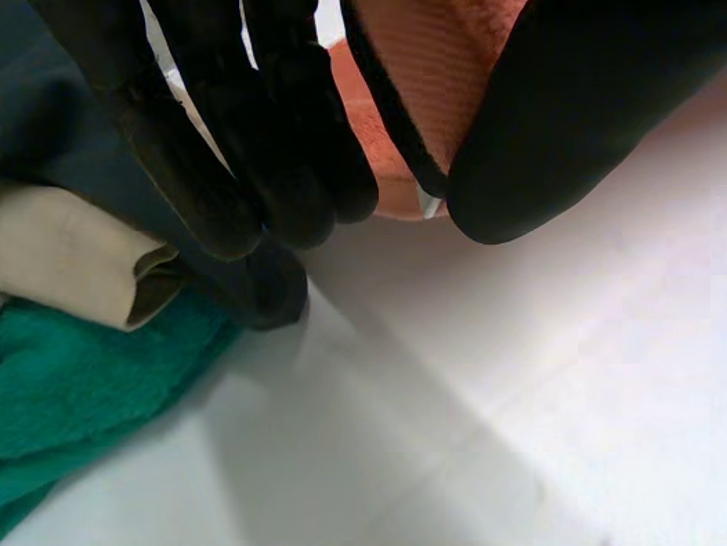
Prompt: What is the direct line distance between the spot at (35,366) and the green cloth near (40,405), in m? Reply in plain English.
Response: From the spot at (35,366) to the green cloth near (40,405) it is 0.015m.

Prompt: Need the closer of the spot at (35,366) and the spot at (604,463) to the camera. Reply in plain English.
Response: Looking at the spot at (35,366) and the spot at (604,463), what sits nearer the lens is the spot at (604,463).

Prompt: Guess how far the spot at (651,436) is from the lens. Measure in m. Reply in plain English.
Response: The spot at (651,436) is at a depth of 0.183m.

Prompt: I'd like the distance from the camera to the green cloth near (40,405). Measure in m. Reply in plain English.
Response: Measured from the camera, the green cloth near (40,405) is 0.210m away.

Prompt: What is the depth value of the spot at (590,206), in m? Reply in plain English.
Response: Along the camera's viewing axis, the spot at (590,206) is 0.233m out.

